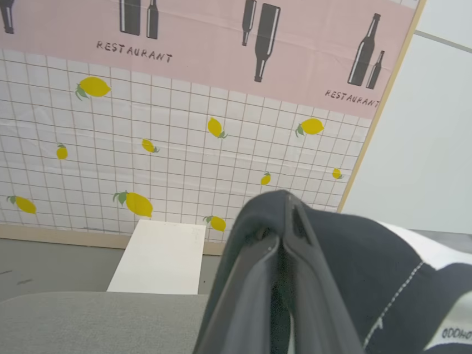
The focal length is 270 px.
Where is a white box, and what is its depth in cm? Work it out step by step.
Position in the image: (159, 256)
Edges: (122, 254), (201, 263)
Span in the image = √((201 − 122)² + (263 − 254)²) = 80 px
Physical span ≈ 21.8 cm
Distance from the camera = focal length × physical span ÷ span in the image = 270 × 21.8 ÷ 80 = 73.6 cm
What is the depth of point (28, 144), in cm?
70.2
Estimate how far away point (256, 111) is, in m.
0.757
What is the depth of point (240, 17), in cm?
63.7
